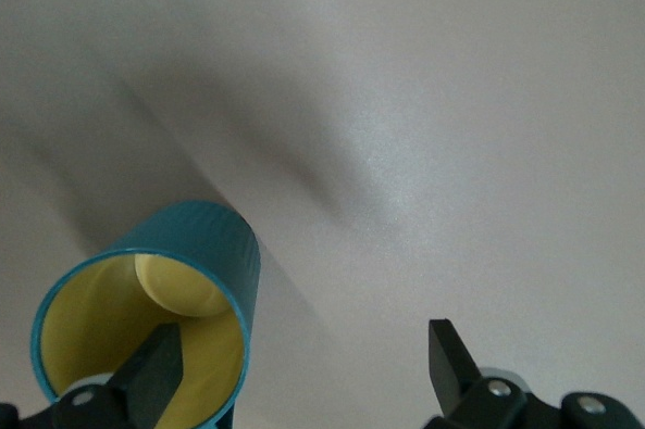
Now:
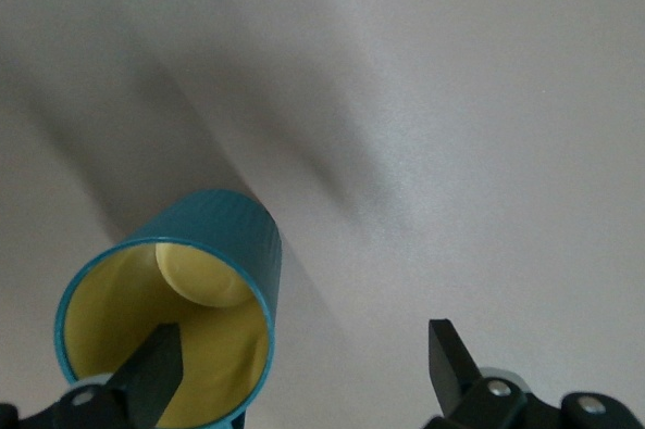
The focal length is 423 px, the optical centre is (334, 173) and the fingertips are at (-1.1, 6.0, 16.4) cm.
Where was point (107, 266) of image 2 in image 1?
[84, 278]
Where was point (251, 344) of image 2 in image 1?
[231, 351]
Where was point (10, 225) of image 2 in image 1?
out of view
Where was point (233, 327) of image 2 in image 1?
[216, 334]
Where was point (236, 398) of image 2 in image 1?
[216, 403]
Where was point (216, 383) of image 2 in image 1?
[196, 392]
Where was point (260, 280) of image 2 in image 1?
[236, 289]
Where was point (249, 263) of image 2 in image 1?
[226, 272]
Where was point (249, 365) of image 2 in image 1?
[228, 372]
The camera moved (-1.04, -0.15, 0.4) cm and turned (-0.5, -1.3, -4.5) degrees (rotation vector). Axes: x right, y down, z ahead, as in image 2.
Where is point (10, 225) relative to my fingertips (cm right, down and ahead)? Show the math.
Match in image 1: out of view, so can't triangulate
Estimated depth ≈ 23.8 cm
Right of the camera ≈ -18.5 cm
Down from the camera ≈ 3.0 cm
Offset = (right, down, depth) - fingertips = (-18.5, 3.0, 23.8) - (-1.1, 6.0, 16.4) = (-17.4, -3.0, 7.4) cm
Between the fingers? no
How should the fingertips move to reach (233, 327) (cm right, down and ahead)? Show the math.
Match in image 1: (216, 334)
Lens distortion: small
With the camera's turn undone = (216, 334) rotated by (0.5, 1.3, 4.5) degrees = (215, 320)
Parallax in x = 215 - 233 = -18 px
Pixels from centre = 215 - 334 = -119 px
Depth = (focal length * move right - pixels from centre * move ahead) / parallax = (423 * (-1.04) - (-119) * 0.4) / (-18) = (-439.92 - (-47.6)) / (-18) = -392.32 / (-18) = 21.8 cm
Right of the camera = (x - centre x) * depth / focal length = (233 - 334) * 21.8 / 423 = -5.2 cm
Down from the camera = (y - centre y) * depth / focal length = (327 - 173) * 21.8 / 423 = 7.9 cm
Offset = (right, down, depth) - fingertips = (-5.2, 7.9, 21.8) - (-1.1, 6.0, 16.4) = (-4.1, 1.9, 5.4) cm
Between the fingers? no
